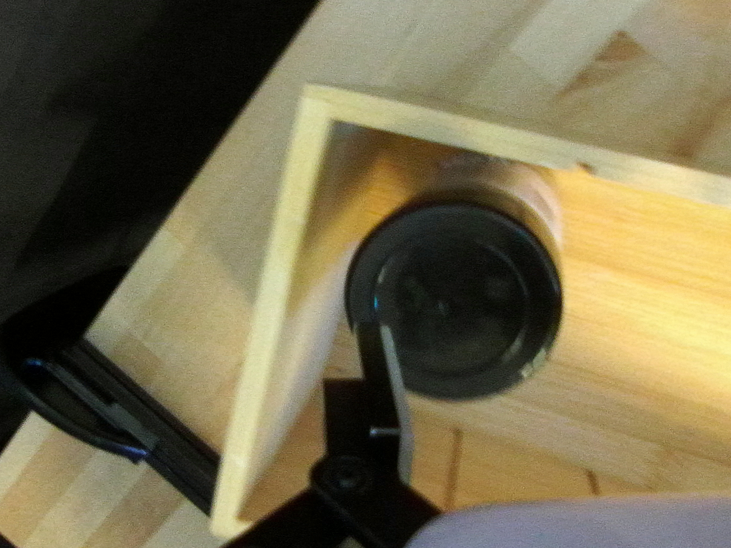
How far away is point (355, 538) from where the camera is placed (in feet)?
0.315

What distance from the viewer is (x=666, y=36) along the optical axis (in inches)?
10.92

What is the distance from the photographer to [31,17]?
0.372 metres

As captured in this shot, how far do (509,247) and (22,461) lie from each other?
344mm

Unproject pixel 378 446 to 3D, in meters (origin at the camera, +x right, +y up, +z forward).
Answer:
(0.002, -0.028, 0.110)

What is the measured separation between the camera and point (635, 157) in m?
0.188

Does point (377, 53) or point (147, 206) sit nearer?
point (377, 53)

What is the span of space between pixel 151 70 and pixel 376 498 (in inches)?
19.12

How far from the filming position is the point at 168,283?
1.118 ft

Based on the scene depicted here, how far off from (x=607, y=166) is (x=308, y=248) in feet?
0.276

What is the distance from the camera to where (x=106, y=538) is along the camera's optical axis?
39.0 cm

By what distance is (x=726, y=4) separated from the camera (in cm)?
27.1

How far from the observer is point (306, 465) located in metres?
0.259

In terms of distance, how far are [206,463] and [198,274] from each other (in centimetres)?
10.2

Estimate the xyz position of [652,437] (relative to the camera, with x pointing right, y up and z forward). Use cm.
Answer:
(12.3, -7.1, 30.8)

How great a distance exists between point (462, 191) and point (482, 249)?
17 mm

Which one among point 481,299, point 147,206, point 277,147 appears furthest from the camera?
point 147,206

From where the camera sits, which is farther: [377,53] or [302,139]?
[377,53]

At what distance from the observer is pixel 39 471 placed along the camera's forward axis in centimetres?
38.6

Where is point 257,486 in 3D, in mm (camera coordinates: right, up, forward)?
(-38, -75, 236)

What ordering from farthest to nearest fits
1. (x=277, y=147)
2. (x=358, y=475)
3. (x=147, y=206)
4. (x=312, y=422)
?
(x=147, y=206) → (x=277, y=147) → (x=312, y=422) → (x=358, y=475)

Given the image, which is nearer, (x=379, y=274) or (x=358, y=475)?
(x=358, y=475)

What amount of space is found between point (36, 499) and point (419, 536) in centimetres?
38.7
